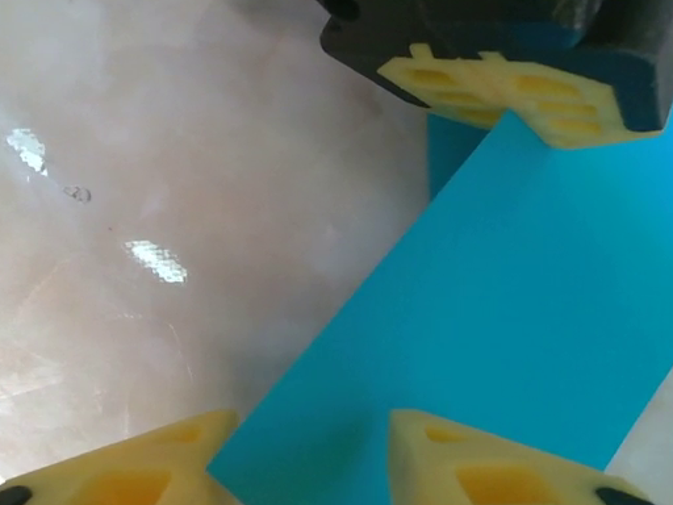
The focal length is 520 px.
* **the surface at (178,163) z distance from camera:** 0.120 m.
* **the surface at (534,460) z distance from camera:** 0.072 m.
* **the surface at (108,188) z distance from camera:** 0.116 m.
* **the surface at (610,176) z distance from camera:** 0.114 m.
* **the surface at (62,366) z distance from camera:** 0.110 m.
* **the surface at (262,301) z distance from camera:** 0.122 m.
